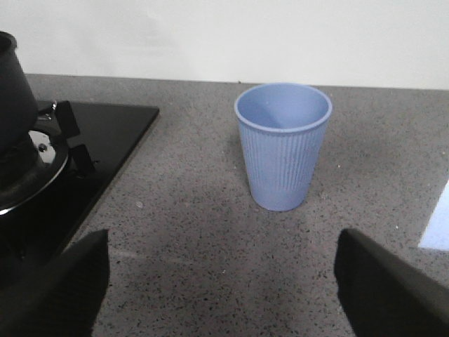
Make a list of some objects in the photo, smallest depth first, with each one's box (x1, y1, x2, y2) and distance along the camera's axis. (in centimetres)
- blue plastic cup: [234, 83, 332, 211], 32.9 cm
- black pot: [0, 32, 38, 155], 34.1 cm
- black gas stove: [0, 102, 159, 289], 43.8 cm

